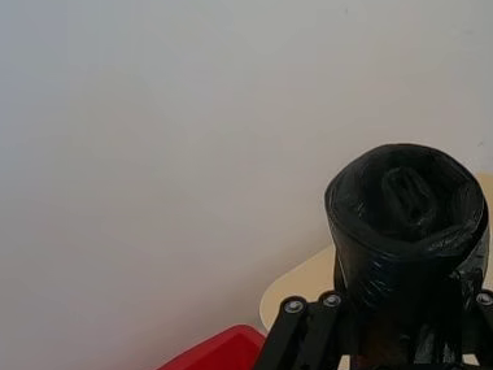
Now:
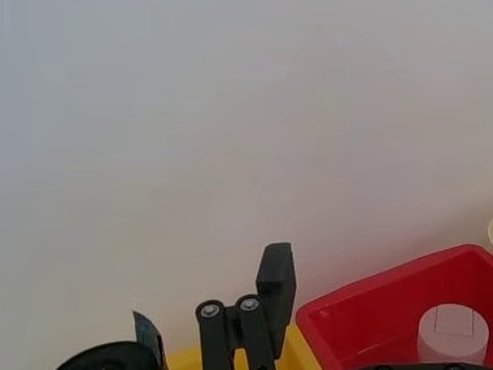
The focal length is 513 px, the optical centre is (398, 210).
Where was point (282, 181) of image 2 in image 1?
out of view
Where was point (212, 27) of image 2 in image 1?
out of view
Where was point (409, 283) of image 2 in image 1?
out of view
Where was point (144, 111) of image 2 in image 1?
out of view
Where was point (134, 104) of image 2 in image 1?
out of view
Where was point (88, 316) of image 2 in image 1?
out of view
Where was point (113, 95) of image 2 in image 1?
out of view
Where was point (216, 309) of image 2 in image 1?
on the gripper
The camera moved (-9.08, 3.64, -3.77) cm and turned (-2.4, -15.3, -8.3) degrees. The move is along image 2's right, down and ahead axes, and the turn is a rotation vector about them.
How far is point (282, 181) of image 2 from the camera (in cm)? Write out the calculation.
In image 1: out of view, so can't triangulate
Estimated depth ≈ 40.5 cm
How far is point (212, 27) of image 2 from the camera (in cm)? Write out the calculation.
In image 1: out of view, so can't triangulate
Estimated depth ≈ 32.3 cm
